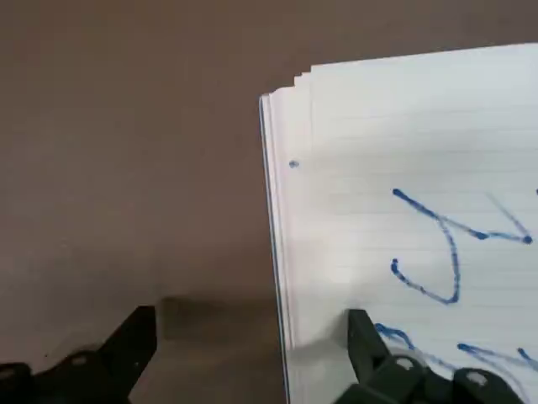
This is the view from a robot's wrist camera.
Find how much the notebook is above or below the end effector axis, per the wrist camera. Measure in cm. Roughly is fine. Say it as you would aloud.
seven centimetres up

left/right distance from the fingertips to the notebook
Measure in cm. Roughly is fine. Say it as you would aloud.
six centimetres right

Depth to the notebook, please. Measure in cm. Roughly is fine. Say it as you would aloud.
fourteen centimetres

